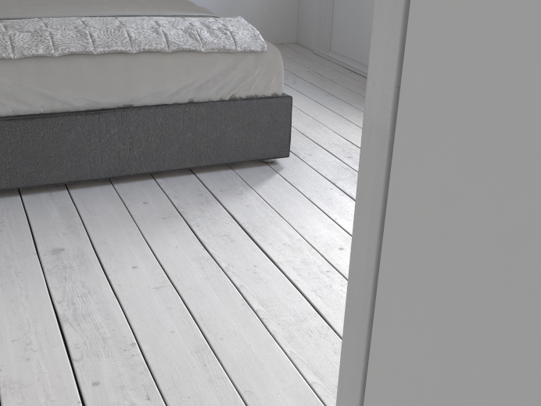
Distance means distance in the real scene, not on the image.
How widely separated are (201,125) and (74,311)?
3.68ft

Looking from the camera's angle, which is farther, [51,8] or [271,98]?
[51,8]

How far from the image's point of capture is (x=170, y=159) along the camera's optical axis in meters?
2.89

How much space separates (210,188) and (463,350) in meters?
2.42

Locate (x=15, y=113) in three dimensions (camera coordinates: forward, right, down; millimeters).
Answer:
(2591, -934, -327)

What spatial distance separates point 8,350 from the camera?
183 centimetres

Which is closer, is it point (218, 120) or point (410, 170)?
point (410, 170)

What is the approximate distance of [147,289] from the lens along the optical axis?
2120 millimetres

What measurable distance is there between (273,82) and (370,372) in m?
2.46

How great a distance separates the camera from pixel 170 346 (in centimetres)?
186

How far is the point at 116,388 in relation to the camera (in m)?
1.70

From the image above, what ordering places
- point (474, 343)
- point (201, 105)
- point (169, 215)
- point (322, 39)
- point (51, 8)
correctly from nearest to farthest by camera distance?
point (474, 343), point (169, 215), point (201, 105), point (51, 8), point (322, 39)

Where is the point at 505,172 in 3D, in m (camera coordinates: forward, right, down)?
(0.41, 0.14, -0.02)

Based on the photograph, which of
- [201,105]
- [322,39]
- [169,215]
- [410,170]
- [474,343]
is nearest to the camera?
[474,343]

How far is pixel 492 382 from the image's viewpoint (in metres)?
0.44

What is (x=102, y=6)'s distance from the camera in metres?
3.31

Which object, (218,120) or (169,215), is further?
(218,120)

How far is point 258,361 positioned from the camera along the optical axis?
1809 millimetres

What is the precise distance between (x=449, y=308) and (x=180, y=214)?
220 cm

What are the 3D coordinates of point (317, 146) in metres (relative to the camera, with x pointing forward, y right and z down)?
(3.38, 0.23, -0.27)

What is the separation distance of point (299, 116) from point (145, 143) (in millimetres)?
1221

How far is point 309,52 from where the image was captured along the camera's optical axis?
5397 mm

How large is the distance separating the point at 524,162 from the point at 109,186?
8.41 ft
